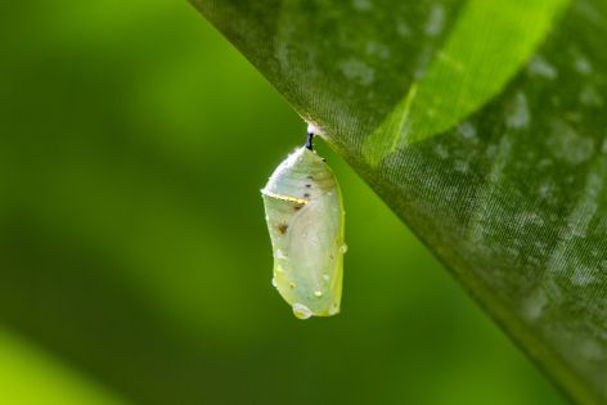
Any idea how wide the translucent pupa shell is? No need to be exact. 1 centimetre
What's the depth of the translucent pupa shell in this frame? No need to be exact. 19 centimetres
